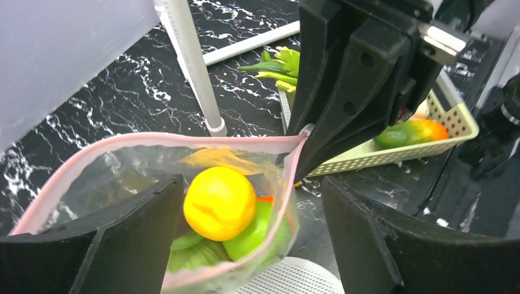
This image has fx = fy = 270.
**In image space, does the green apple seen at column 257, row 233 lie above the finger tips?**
no

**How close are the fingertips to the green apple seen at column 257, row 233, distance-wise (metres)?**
0.142 m

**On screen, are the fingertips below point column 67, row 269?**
no

